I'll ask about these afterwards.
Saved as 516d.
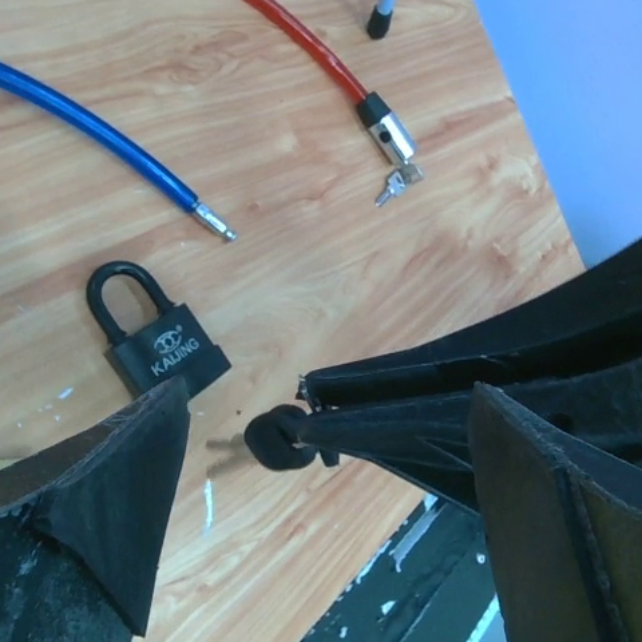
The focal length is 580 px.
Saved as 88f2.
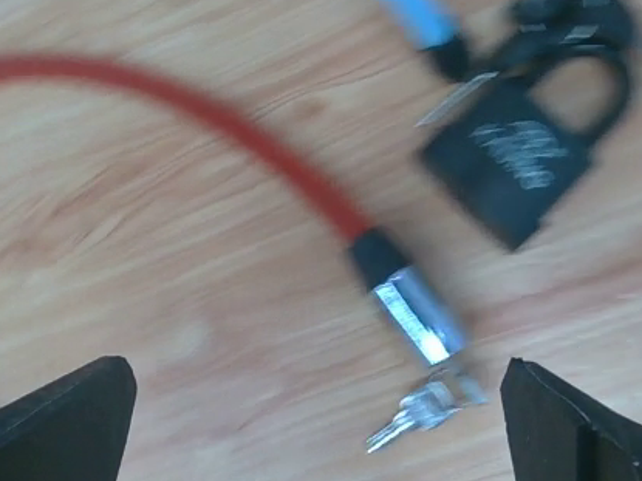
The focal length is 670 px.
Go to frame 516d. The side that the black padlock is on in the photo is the left.
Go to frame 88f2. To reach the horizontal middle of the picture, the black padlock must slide left.
